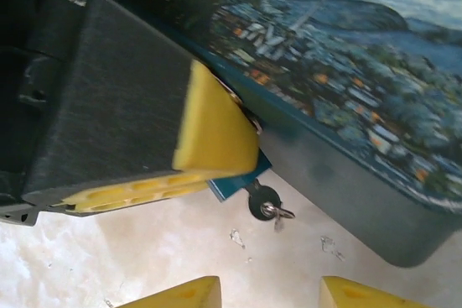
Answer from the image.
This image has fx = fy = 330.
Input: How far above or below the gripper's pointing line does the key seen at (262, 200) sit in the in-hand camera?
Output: Up by 0.6cm
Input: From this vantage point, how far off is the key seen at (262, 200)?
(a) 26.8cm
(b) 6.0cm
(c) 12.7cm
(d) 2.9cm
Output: c
